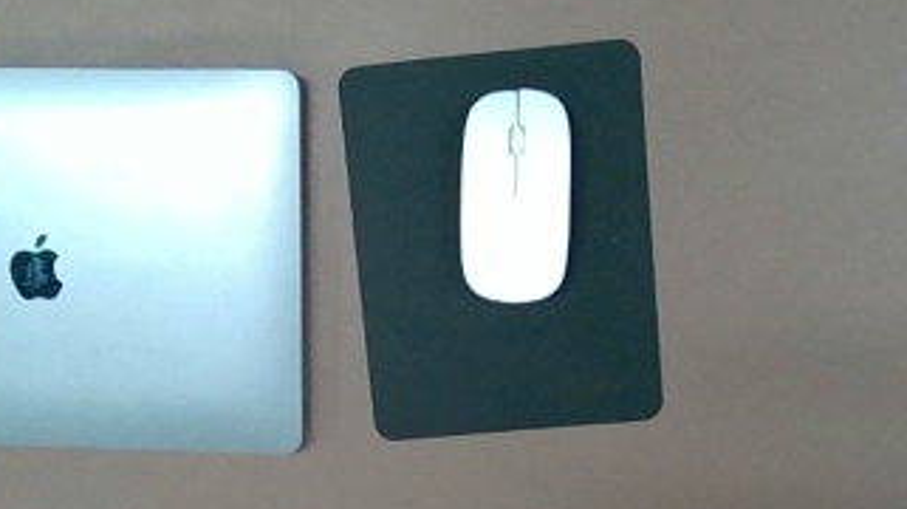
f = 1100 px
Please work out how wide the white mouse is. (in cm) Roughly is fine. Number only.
6
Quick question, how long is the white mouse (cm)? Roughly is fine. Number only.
11
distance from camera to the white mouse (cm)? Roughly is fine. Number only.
58
